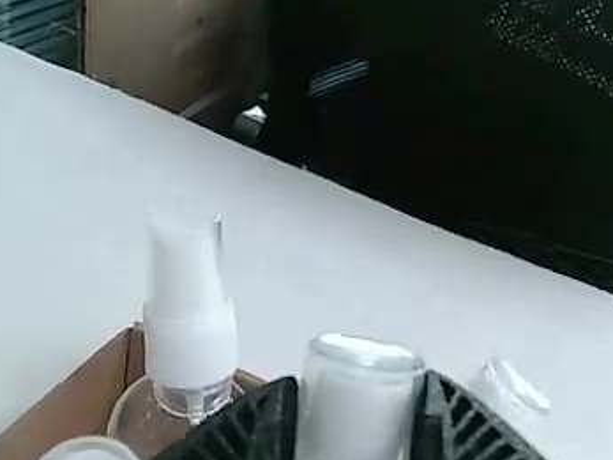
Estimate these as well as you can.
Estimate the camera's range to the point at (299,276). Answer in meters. 0.45 meters
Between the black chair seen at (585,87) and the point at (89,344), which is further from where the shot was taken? The black chair seen at (585,87)
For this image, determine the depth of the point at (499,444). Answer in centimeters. 11 centimeters
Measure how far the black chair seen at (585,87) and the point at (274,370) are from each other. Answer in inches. 12 inches
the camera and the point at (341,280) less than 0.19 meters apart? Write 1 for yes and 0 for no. 0
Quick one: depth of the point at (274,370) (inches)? 15 inches
